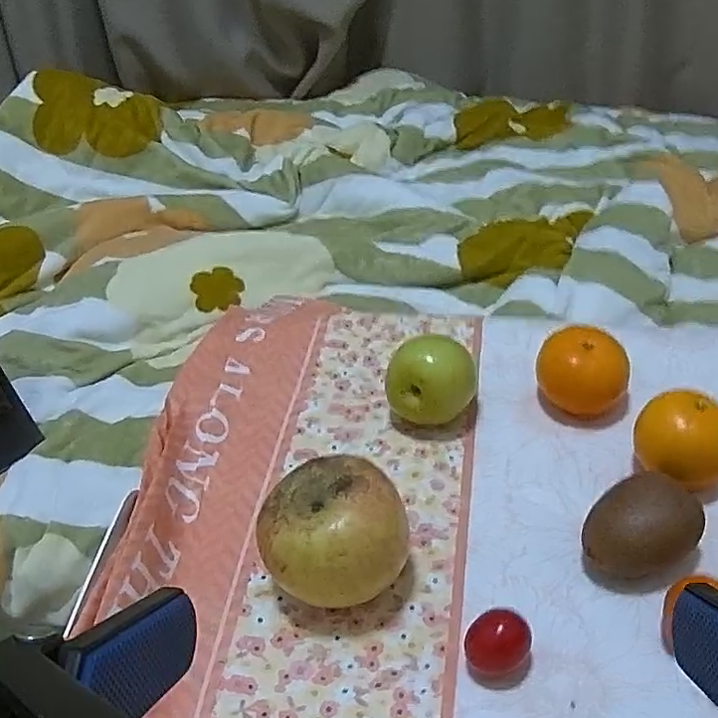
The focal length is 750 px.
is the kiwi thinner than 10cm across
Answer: yes
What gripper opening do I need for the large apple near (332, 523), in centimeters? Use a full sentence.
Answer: Side to side, the width of the large apple near (332, 523) is about 6.8cm.
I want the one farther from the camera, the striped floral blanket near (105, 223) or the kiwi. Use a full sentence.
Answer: Between the striped floral blanket and the kiwi, the more distant from the lens is the striped floral blanket.
